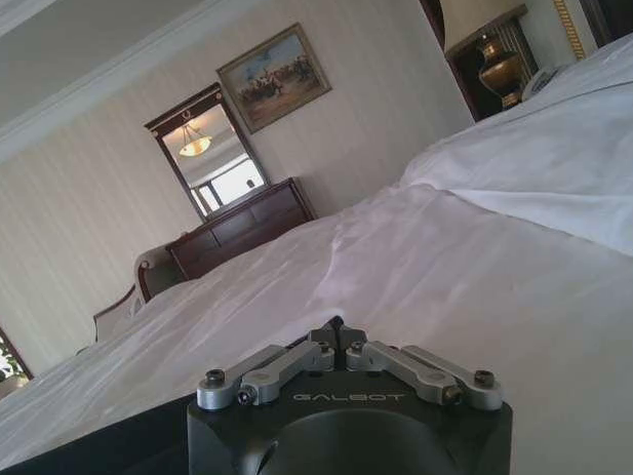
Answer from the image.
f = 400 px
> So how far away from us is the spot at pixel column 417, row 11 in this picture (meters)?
The depth is 3.26 meters.
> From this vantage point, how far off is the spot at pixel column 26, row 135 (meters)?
I'd estimate 3.49 meters.
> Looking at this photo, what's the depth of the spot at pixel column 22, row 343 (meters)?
I'd estimate 3.84 meters.
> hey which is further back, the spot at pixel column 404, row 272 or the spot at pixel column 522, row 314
The spot at pixel column 404, row 272 is the more distant one.
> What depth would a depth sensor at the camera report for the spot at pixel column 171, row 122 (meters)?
The spot at pixel column 171, row 122 sits about 3.45 meters away.
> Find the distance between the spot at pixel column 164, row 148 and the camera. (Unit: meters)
That's 3.48 meters.
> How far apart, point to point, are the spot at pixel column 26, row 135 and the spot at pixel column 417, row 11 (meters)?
Roughly 3.48 meters in a straight line.
